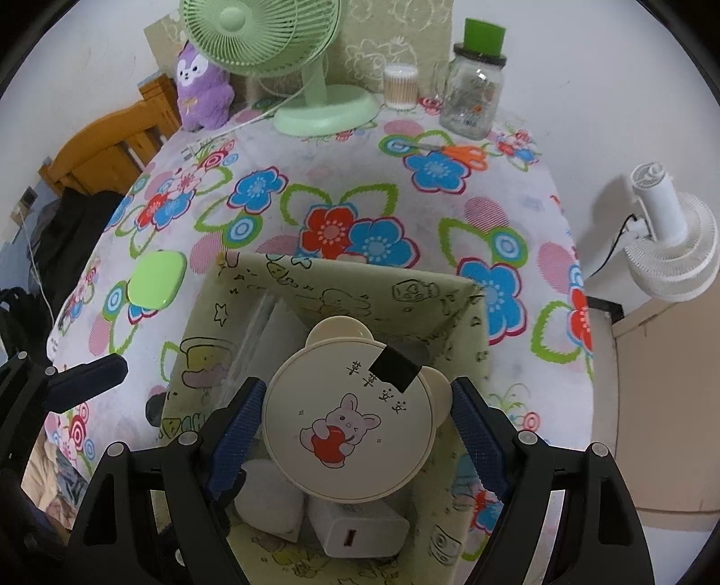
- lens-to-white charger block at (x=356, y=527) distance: 11.0 centimetres
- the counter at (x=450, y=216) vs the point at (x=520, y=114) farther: The point at (x=520, y=114)
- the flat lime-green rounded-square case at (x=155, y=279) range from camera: 25.9 centimetres
